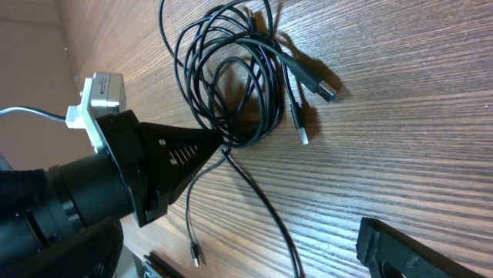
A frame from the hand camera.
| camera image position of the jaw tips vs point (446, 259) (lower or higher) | Higher. |
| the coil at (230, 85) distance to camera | 249 mm. |
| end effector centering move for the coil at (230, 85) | Left 14 mm, then up 16 mm. |
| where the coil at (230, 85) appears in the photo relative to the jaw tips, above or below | Above. |
